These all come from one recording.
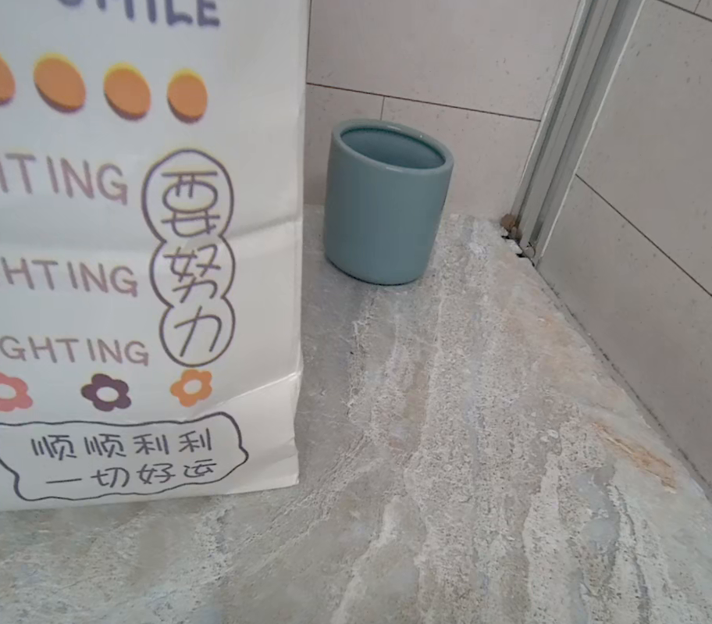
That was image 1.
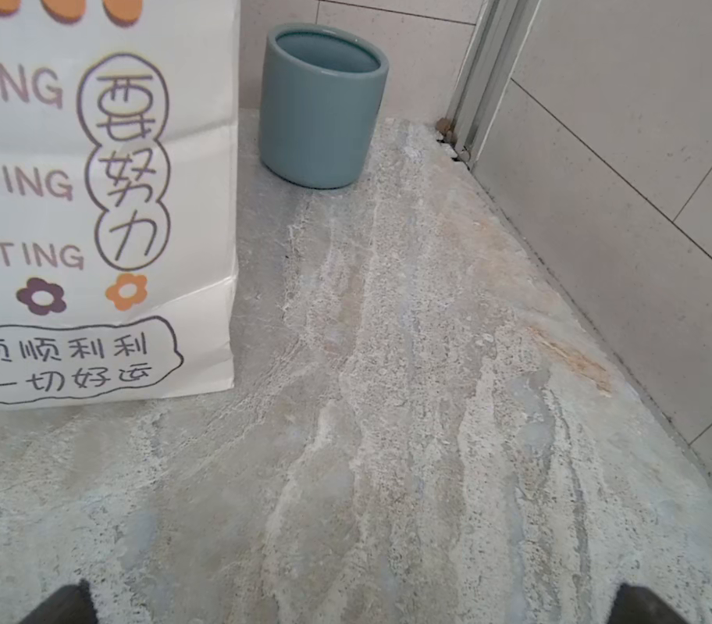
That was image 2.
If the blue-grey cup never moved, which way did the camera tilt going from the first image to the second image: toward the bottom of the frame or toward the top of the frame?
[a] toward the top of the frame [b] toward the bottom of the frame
[b]
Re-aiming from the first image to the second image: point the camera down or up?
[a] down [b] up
[a]
